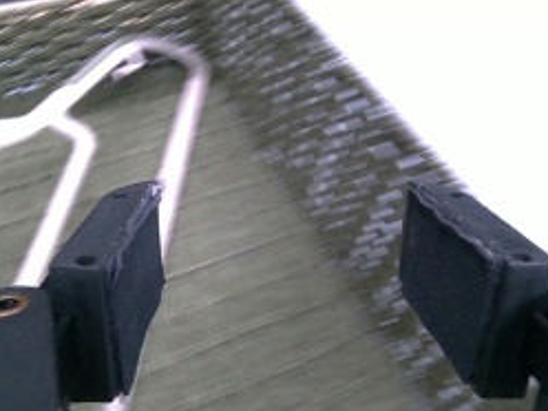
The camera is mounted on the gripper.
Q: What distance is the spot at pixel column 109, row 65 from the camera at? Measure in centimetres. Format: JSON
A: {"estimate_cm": 36.1}
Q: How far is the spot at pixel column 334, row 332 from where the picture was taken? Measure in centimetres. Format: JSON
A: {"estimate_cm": 26.2}
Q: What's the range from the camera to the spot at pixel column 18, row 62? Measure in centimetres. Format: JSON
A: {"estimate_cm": 33.4}
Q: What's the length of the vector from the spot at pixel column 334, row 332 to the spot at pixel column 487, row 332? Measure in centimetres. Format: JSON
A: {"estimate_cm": 18.7}
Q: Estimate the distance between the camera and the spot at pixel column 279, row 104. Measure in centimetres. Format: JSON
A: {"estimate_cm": 30.9}
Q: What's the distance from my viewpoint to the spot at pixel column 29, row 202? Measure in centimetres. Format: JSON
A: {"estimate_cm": 29.2}
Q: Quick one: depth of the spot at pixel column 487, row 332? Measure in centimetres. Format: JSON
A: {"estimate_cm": 8.2}
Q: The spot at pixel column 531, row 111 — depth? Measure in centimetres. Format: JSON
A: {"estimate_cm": 40.8}
